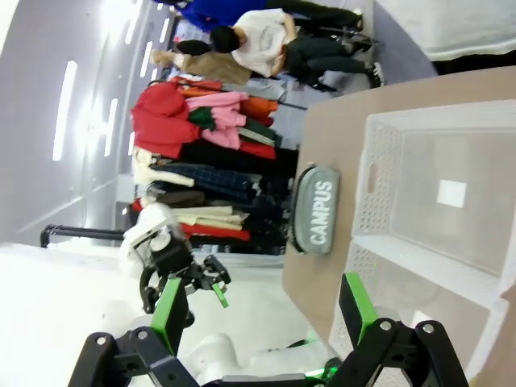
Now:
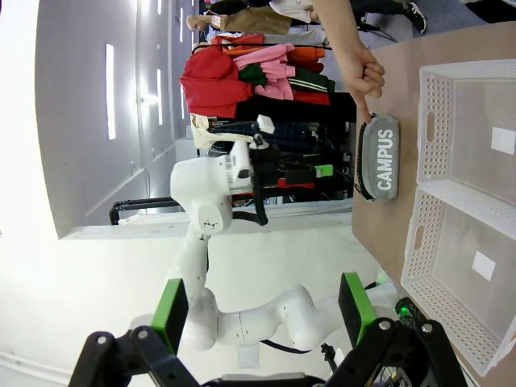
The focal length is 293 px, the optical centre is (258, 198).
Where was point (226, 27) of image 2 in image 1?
[187, 68]
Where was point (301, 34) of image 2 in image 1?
[259, 87]
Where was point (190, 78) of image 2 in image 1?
[141, 111]
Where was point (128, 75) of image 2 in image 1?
[84, 99]
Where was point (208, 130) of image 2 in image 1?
[149, 166]
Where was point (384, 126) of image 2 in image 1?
[323, 178]
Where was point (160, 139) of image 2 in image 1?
[103, 170]
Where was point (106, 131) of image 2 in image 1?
[51, 151]
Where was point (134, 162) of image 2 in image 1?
[73, 188]
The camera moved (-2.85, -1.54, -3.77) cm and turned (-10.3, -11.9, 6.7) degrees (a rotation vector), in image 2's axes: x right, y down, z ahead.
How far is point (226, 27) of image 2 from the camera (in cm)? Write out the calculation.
Match in image 1: (187, 68)
Lens distortion: too large to triangulate
Depth by eye ≈ 250.9 cm
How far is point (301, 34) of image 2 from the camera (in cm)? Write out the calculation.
Match in image 1: (259, 87)
Lens distortion: too large to triangulate
Depth by eye ≈ 288.0 cm
